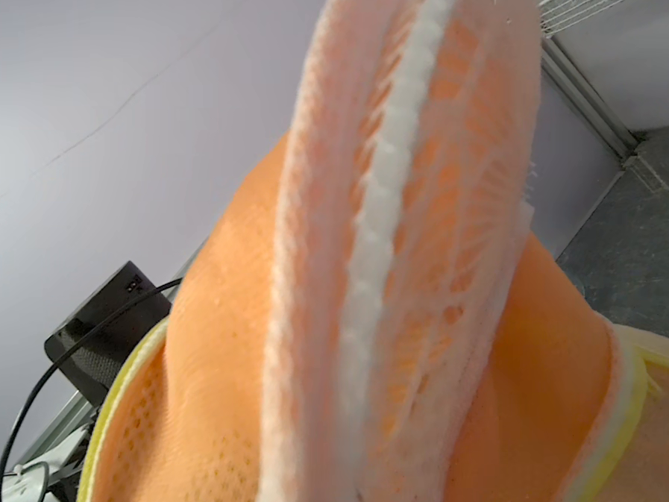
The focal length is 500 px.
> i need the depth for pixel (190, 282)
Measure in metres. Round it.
0.10 metres
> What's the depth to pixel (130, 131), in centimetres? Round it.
67 centimetres
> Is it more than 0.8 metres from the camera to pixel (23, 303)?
Nope
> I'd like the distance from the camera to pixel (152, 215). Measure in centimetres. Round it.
68 centimetres
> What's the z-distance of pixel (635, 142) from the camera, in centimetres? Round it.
81 centimetres
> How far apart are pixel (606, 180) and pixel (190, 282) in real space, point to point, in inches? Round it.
34 inches
